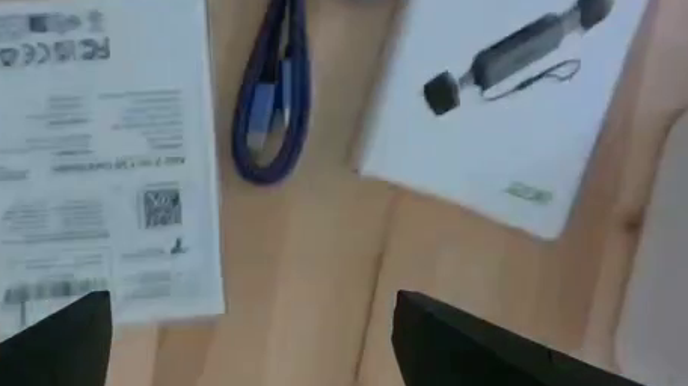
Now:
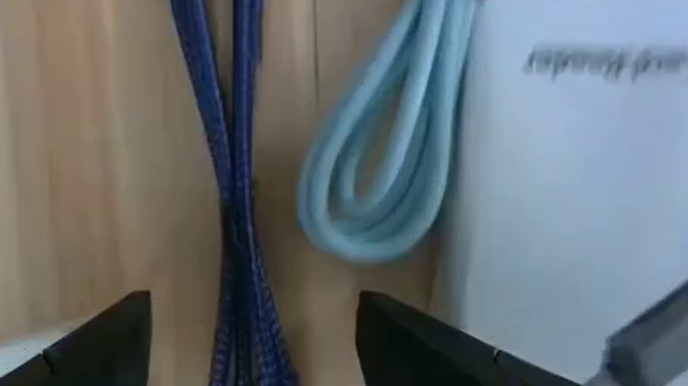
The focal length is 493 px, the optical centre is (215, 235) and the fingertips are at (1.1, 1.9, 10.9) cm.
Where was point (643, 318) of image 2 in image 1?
[496, 46]
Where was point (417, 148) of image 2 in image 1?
out of view
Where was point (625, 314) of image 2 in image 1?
[485, 43]
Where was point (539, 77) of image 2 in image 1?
out of view
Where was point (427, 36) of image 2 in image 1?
out of view
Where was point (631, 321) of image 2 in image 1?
[489, 47]
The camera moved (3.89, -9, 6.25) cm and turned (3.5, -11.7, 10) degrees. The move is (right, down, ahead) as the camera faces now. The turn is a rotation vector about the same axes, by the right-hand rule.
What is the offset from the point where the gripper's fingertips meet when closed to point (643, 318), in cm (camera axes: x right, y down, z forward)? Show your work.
Same point in image 1: (496, 46)
Lens distortion: small
With the camera's turn undone = (496, 46) rotated by (-3.5, 11.7, -10) degrees = (596, -5)
Disparity in y = -5 - 318 = -323 px
Pixels from centre = -5 - 235 = -240 px
Depth = (focal length * move down - pixels from centre * move ahead) / disparity = (493 * (-9) - (-240) * 6.25) / (-323) = (-4437 - (-1500)) / (-323) = -2937 / (-323) = 9.1 cm
Right of the camera = (x - centre x) * depth / focal length = (643 - 215) * 9.1 / 493 = 7.9 cm
Down from the camera = (y - centre y) * depth / focal length = (318 - 235) * 9.1 / 493 = 1.5 cm
Offset = (right, down, depth) - fingertips = (7.9, 1.5, 9.1) - (1.1, 1.9, 10.9) = (6.8, -0.4, -1.8) cm
If I closed now, would that point be between the fingertips? no
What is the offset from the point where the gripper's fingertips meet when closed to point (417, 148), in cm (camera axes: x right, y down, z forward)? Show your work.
Same point in image 1: out of view, so can't triangulate
Depth ≈ 9.7 cm
Right of the camera = (x - centre x) * depth / focal length = (417 - 215) * 9.7 / 493 = 4.0 cm
Down from the camera = (y - centre y) * depth / focal length = (148 - 235) * 9.7 / 493 = -1.7 cm
Offset = (right, down, depth) - fingertips = (4.0, -1.7, 9.7) - (1.1, 1.9, 10.9) = (2.9, -3.6, -1.2) cm
If I closed now, would that point be between the fingertips? no
